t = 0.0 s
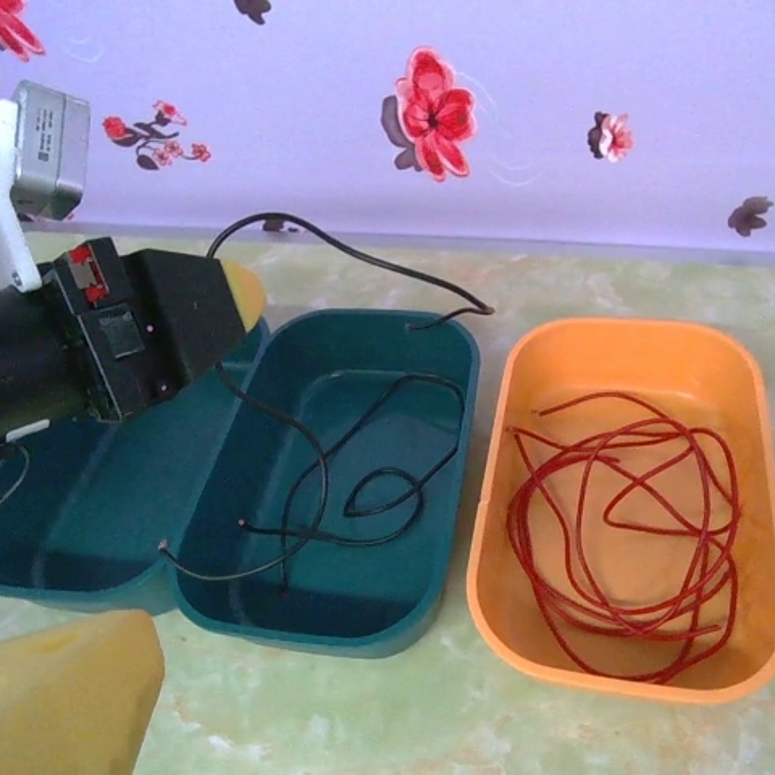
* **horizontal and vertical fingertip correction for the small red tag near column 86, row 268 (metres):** left by 0.14, then up by 0.02
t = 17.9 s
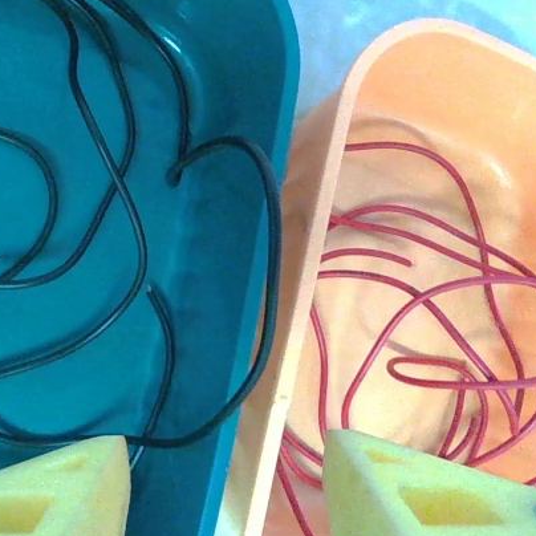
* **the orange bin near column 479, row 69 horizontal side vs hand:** right
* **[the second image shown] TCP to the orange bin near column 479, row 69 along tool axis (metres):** 0.16
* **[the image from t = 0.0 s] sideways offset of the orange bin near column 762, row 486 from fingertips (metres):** right by 0.17
